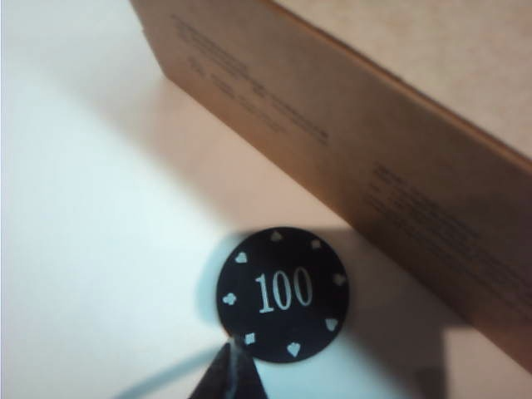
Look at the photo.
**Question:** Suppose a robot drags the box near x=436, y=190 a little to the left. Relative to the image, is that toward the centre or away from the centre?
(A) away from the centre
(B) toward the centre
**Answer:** B

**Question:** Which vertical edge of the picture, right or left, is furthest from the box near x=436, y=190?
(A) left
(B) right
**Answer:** A

